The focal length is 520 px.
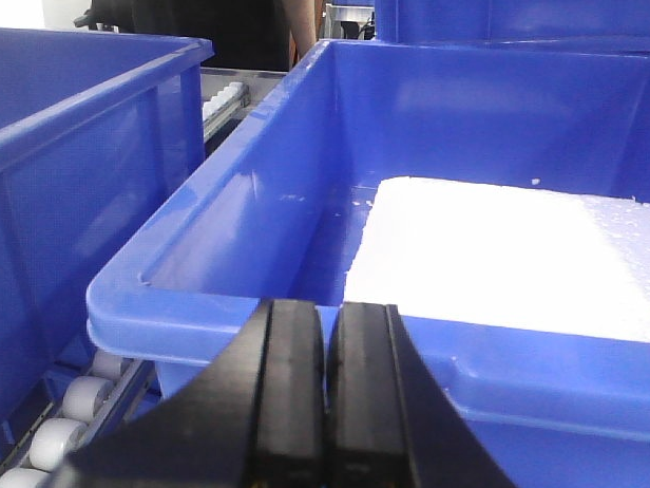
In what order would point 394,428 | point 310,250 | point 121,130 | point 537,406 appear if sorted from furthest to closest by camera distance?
1. point 310,250
2. point 121,130
3. point 537,406
4. point 394,428

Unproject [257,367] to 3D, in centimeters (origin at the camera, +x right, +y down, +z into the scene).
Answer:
(-1.1, 2.0, 8.6)

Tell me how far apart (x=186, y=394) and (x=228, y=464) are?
0.051 feet

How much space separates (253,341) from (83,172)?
31.7 cm

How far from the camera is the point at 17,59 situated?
0.556 metres

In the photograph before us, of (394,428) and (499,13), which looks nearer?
(394,428)

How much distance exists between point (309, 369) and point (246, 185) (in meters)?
0.191

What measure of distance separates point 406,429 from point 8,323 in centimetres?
30.7

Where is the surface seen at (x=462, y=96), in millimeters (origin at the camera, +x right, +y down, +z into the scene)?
(149, -160, 564)

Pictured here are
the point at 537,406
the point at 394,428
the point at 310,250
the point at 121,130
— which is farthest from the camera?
the point at 310,250

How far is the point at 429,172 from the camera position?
61.1cm

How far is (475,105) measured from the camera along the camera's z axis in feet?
1.857

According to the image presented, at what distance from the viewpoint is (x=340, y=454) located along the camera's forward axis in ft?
0.240

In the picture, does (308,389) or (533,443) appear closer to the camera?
(308,389)

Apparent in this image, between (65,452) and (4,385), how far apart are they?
67 mm

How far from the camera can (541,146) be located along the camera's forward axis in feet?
1.887

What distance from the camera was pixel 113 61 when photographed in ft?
1.765

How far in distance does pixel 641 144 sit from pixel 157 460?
0.591m

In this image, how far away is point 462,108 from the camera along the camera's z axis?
0.569 m

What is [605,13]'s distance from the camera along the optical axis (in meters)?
0.522

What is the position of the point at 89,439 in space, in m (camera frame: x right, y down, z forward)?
(-0.153, 0.127, 0.344)

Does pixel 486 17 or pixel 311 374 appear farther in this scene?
pixel 486 17

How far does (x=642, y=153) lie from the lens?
530 mm
